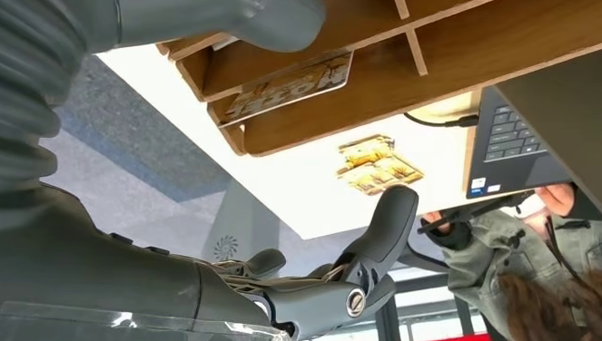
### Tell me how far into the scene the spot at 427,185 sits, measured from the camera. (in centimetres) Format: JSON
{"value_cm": 52.7}

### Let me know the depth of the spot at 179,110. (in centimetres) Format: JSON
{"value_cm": 37.9}

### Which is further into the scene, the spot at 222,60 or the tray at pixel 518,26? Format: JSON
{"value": "spot at 222,60"}

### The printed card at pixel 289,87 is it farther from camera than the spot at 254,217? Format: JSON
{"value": false}

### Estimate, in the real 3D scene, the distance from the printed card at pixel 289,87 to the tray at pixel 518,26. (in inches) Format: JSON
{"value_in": 4.2}

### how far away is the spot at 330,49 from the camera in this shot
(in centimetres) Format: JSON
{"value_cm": 16.9}

